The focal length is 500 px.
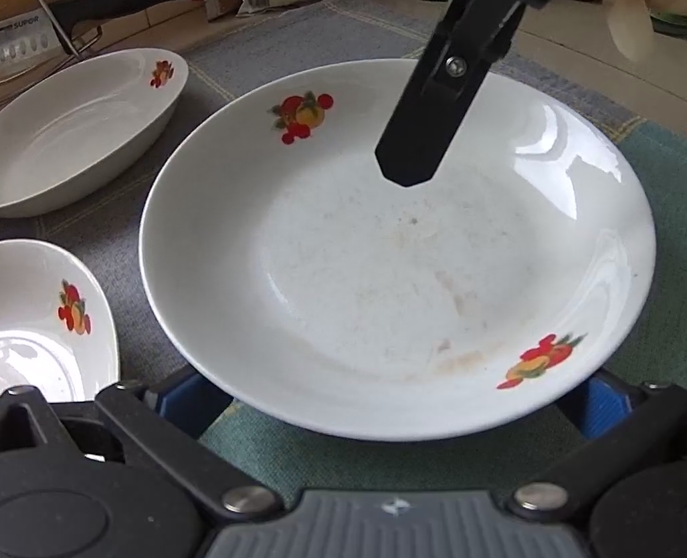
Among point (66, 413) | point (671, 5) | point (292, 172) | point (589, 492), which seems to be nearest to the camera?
point (589, 492)

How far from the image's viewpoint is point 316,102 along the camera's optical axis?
8.37 inches

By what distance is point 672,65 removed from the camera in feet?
0.999

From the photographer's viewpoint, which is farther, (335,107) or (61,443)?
(335,107)

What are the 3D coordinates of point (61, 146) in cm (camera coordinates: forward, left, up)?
(30.2, 20.1, 8.7)

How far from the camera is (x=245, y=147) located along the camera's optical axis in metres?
0.201

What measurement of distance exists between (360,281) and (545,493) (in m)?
0.118

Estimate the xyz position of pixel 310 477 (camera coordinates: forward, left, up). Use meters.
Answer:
(0.151, 0.012, -0.064)

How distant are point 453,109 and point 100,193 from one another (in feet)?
0.740

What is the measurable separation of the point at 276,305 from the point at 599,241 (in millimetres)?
112

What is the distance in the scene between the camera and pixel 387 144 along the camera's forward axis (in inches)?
5.18

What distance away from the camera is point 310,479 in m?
0.151

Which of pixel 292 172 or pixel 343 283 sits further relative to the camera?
pixel 292 172

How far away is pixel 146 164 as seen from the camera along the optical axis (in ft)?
0.917

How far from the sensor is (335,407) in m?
0.125

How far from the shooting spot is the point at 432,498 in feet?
0.205

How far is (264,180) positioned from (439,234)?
75mm

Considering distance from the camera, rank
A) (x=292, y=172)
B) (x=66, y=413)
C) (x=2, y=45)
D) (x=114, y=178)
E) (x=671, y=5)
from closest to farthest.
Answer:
(x=66, y=413) < (x=671, y=5) < (x=292, y=172) < (x=114, y=178) < (x=2, y=45)

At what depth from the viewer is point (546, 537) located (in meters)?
0.053

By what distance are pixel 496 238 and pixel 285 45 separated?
27.5cm

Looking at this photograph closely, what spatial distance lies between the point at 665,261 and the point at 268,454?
17.9 centimetres

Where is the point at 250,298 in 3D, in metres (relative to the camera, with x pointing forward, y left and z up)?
(0.167, 0.032, -0.007)

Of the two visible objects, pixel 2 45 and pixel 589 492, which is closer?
pixel 589 492
